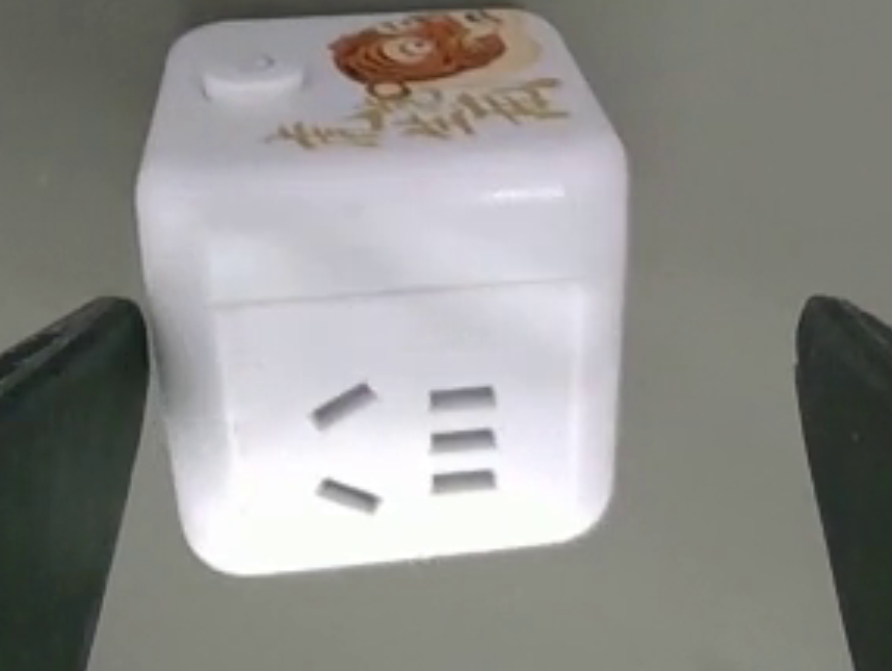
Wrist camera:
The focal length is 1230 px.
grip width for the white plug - 54 millimeters
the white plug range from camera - 134 millimeters
